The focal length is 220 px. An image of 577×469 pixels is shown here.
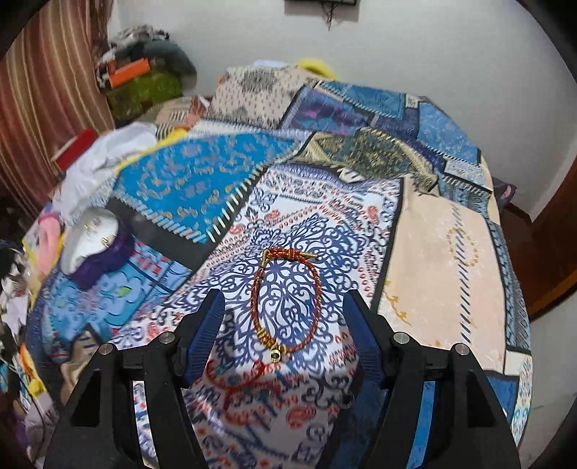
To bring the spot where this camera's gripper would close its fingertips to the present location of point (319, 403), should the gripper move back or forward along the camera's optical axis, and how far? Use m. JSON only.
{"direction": "back", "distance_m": 0.027}

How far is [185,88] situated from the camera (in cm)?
135.6

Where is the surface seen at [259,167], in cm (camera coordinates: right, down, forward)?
(-2.8, -9.2, 27.5)

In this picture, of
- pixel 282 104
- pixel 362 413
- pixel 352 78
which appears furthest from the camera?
pixel 352 78

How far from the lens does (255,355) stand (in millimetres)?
120

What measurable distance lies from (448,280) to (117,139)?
104.6 centimetres

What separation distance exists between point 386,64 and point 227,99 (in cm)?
102.4

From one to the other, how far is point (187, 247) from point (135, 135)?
0.838m

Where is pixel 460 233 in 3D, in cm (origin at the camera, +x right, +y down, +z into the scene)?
(21.8, -0.6, 20.7)

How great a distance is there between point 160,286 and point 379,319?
188 mm

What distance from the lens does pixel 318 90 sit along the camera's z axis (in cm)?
49.5

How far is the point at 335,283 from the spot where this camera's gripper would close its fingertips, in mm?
42

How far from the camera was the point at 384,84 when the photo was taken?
3.181 feet

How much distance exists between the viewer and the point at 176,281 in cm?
19.1

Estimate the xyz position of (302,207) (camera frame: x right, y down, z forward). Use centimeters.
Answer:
(2.2, -3.3, 23.2)

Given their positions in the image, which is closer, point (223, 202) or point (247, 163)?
point (223, 202)

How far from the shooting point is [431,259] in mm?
182

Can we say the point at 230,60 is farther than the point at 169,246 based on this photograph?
Yes

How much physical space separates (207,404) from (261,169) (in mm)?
252

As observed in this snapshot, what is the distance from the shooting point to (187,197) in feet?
0.828

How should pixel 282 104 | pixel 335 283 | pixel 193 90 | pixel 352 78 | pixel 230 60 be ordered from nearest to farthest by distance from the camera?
1. pixel 335 283
2. pixel 282 104
3. pixel 352 78
4. pixel 230 60
5. pixel 193 90

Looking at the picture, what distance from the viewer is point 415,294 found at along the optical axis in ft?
0.512

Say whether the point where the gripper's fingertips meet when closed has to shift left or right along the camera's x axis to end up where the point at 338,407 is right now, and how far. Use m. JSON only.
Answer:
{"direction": "right", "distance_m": 0.032}

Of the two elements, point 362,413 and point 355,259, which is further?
point 355,259

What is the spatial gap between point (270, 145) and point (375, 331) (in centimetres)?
34.2

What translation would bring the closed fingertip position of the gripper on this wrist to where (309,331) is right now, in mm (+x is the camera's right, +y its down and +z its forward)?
(17, 22, 2)

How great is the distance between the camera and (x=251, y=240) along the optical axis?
0.206m
